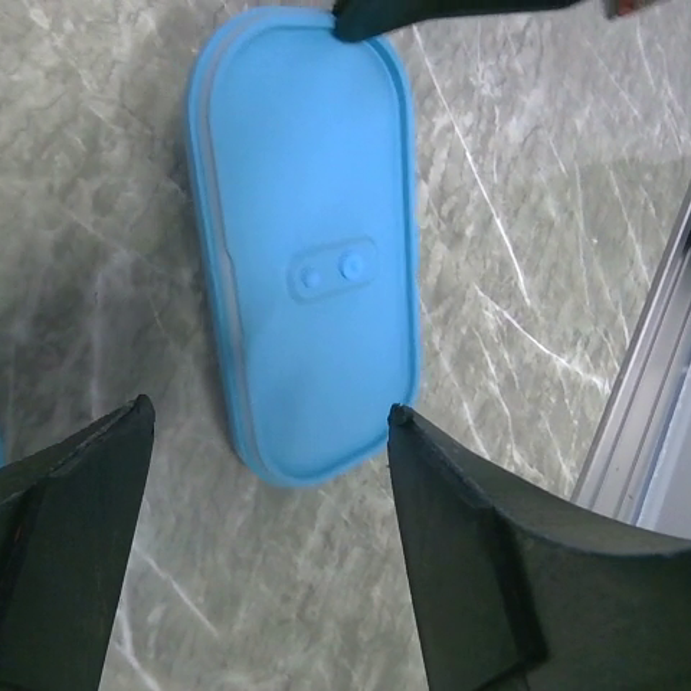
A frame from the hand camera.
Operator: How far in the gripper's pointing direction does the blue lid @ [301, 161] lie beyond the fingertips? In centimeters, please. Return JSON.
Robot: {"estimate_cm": 10.4}
